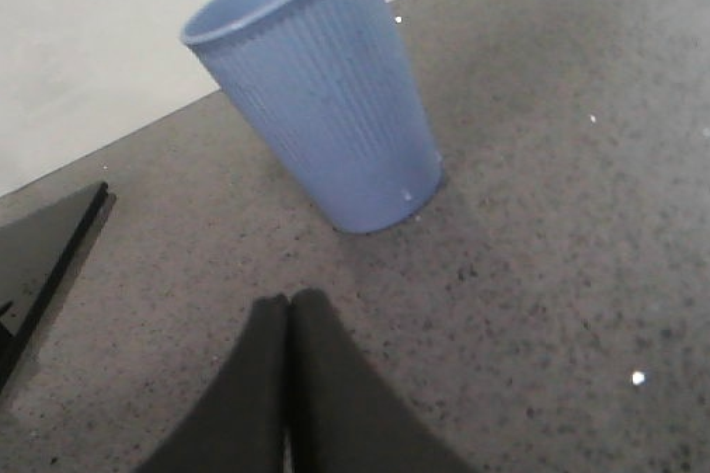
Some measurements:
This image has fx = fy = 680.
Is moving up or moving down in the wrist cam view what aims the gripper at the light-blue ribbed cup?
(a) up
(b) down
(a)
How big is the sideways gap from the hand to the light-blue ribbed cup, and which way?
0.2 inches right.
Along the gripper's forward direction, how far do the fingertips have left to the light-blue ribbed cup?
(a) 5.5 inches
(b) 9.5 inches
(a)
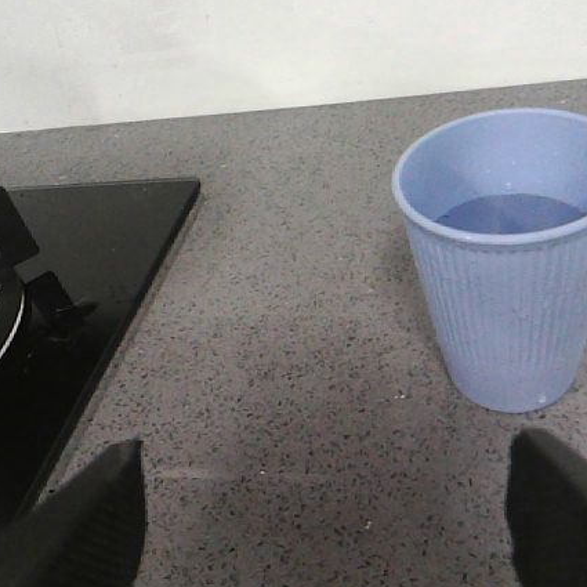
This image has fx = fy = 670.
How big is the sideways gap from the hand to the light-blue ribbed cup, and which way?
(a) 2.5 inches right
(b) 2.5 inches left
(a)
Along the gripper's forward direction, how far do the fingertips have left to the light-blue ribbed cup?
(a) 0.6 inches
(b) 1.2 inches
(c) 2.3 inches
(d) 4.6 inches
(d)
